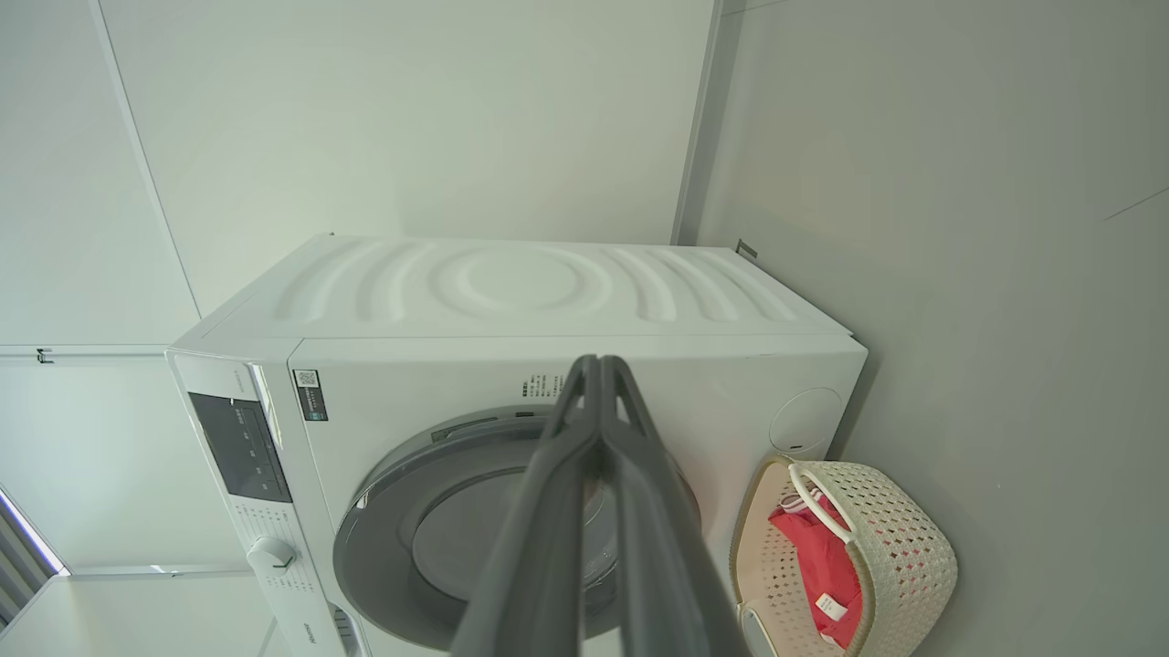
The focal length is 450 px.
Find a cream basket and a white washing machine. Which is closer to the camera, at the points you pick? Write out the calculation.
Cream basket: at (761, 576), depth ~ 66.9 cm
White washing machine: at (371, 372), depth ~ 48.6 cm
Comparison: 48.6 < 66.9
Closer to the camera: white washing machine
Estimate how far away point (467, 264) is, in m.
0.77
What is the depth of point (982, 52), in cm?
44.6
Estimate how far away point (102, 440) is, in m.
1.06
